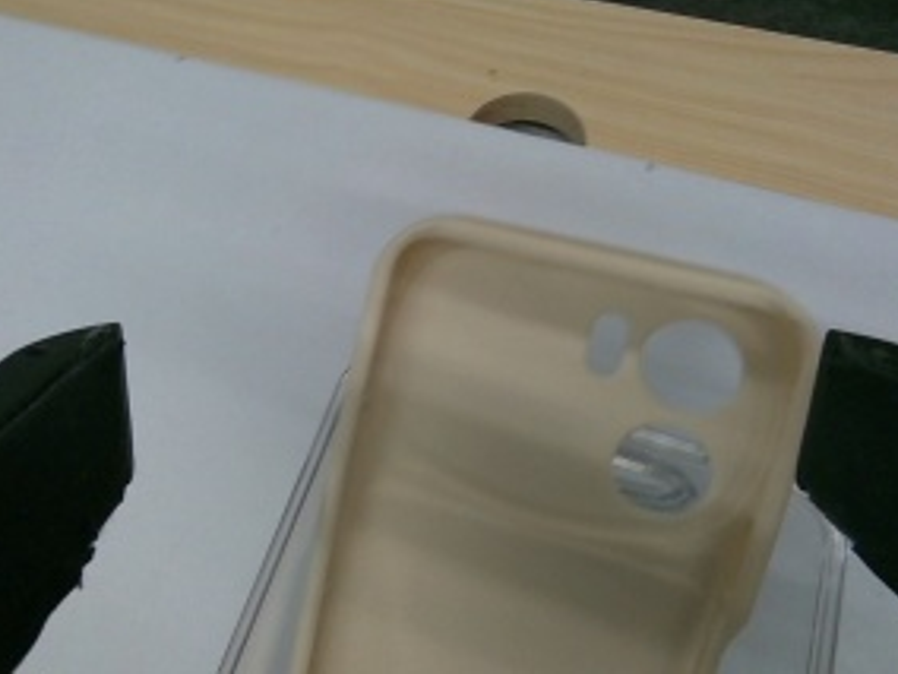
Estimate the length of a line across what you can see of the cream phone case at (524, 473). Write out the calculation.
Actual size ≈ 12.3 cm
Endpoints: (338, 436), (775, 523)
Size in pixels = sqrt((775 - 338)^2 + (523 - 436)^2) = 446 px
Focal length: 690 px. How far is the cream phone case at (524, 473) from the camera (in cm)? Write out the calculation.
Depth = focal length * actual size / size in pixels = 690 * 12.3 / 446 = 19.0 cm
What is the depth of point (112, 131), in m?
0.285
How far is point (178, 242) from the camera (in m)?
0.257
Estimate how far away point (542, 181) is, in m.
0.243
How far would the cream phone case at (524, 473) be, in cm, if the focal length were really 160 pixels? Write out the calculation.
Depth = focal length * actual size / size in pixels = 160 * 12.3 / 446 = 4.4 cm
